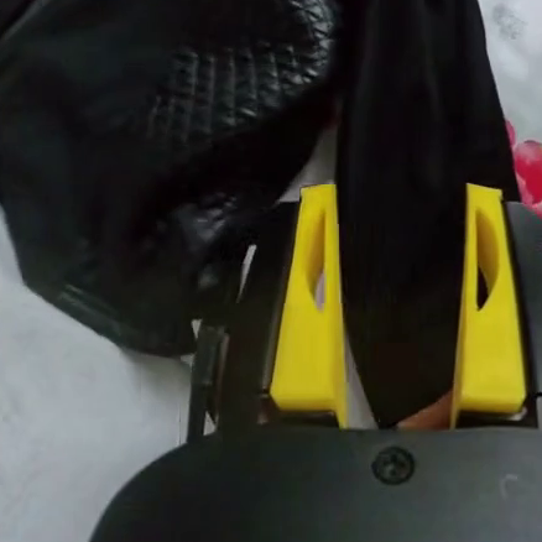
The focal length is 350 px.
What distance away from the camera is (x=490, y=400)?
0.179 feet

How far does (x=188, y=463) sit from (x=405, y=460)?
0.117 ft

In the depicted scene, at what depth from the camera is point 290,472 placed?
52 mm

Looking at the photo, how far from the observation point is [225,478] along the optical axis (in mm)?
54

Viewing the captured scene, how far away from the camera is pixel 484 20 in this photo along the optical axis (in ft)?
0.56

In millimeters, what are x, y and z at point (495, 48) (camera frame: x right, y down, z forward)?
(150, -153, 171)

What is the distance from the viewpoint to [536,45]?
0.17 metres

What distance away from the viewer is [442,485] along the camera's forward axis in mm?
44

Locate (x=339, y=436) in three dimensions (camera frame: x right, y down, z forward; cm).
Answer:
(1.0, 2.7, 5.4)

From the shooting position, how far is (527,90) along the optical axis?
0.17 metres

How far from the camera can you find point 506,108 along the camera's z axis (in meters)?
0.18

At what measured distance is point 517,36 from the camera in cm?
16.7

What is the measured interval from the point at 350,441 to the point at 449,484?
17 millimetres

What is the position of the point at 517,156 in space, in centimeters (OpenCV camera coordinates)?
(15.8, -7.0, 17.7)

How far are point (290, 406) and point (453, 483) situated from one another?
1.32 inches
